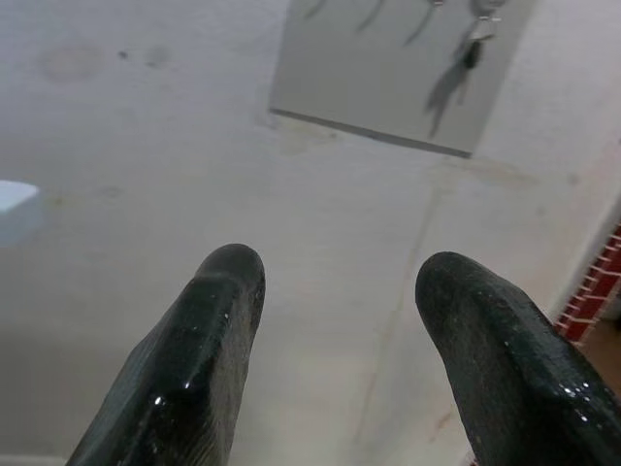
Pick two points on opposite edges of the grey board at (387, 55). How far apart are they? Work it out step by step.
Physical span ≈ 29.3 cm
Edge pixels: (284, 37), (503, 77)
Span in pixels = √((503 - 284)² + (77 - 37)²) = 223 px
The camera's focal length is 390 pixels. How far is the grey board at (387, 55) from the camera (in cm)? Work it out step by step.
Depth = focal length · physical span / span in pixels = 390 · 29.3 / 223 = 51.2 cm
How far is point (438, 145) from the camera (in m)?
0.55
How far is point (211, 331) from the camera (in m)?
0.06
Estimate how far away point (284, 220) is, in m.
0.58
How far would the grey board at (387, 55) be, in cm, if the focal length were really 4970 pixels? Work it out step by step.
Depth = focal length · physical span / span in pixels = 4970 · 29.3 / 223 = 653.0 cm
